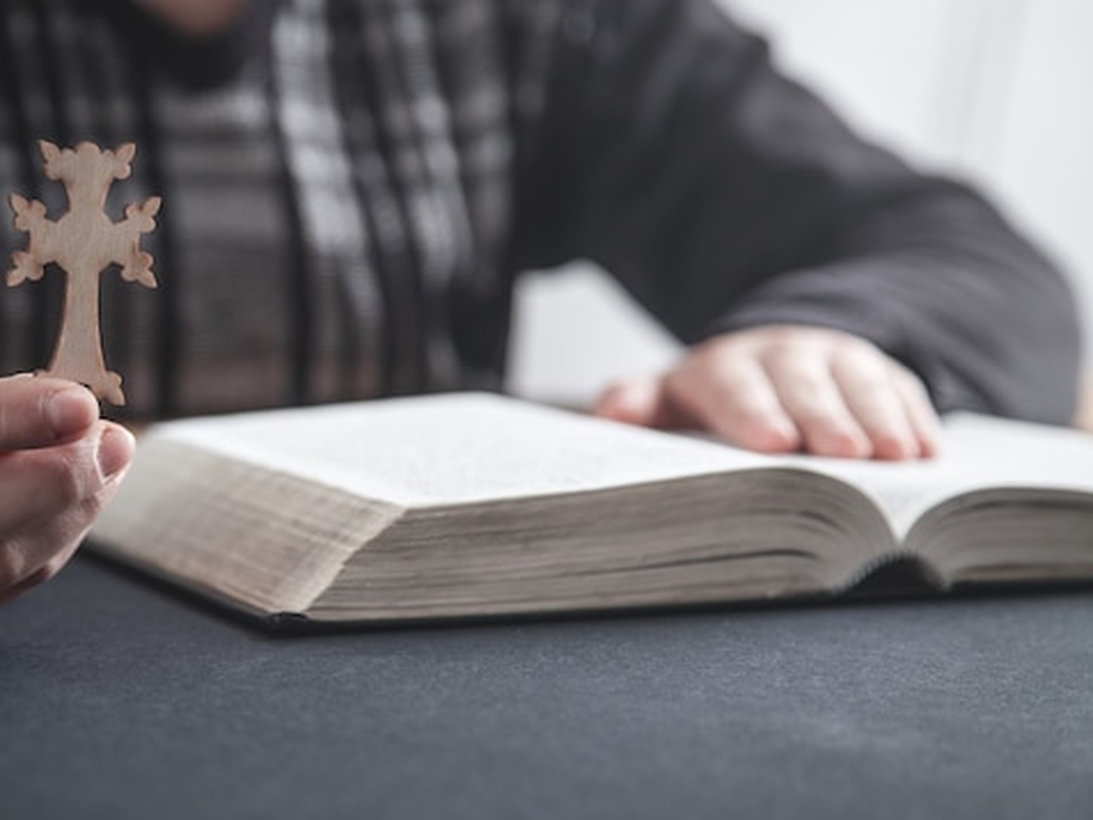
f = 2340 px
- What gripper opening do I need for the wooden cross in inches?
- Approx. 1.3 inches
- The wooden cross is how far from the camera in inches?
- Approx. 23.1 inches
